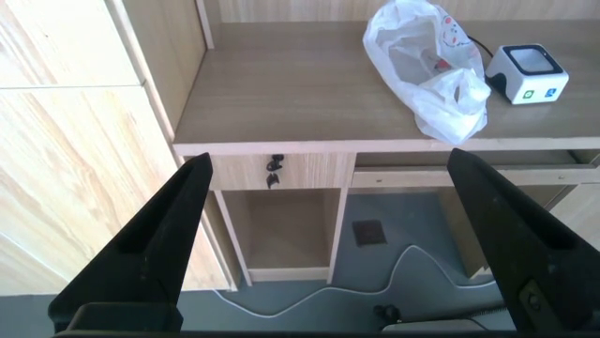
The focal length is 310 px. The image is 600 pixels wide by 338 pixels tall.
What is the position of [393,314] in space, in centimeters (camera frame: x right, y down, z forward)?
(27.7, 41.9, 91.7)

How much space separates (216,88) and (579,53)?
2.541 feet

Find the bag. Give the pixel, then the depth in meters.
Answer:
(427, 65), 0.588 meters

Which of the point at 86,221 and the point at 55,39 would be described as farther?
the point at 86,221

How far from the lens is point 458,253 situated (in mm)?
1047

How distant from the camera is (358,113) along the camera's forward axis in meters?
0.535

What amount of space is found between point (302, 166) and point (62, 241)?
1.815 ft

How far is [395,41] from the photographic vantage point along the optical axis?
0.624m

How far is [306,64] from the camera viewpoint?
24.68 inches

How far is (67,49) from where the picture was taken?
1.195ft

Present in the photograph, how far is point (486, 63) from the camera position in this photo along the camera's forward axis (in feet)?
2.129

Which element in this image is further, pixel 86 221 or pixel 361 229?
pixel 361 229

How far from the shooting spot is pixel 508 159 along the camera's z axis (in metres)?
0.582

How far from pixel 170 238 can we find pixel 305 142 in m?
0.405

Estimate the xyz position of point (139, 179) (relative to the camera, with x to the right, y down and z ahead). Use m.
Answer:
(-0.276, 0.012, 0.535)

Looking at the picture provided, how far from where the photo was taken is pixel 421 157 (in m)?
0.583

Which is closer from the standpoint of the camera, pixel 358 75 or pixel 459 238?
pixel 358 75

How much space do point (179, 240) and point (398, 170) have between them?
51.9cm
